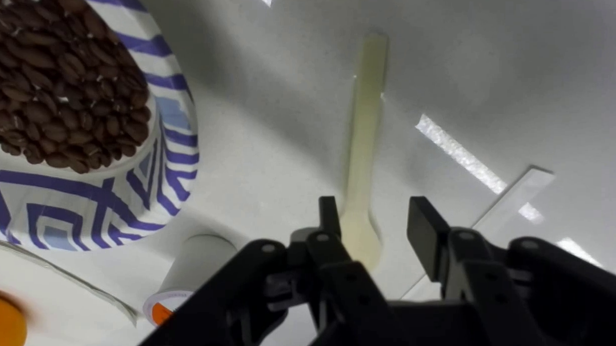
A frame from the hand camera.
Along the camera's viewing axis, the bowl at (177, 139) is 5.4 inches out.
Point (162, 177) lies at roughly 6.0 inches from the camera.
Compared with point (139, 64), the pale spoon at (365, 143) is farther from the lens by 2.2 inches.
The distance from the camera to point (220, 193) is 7.9 inches.
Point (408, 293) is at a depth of 10.0 inches.
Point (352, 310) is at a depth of 3.3 inches.
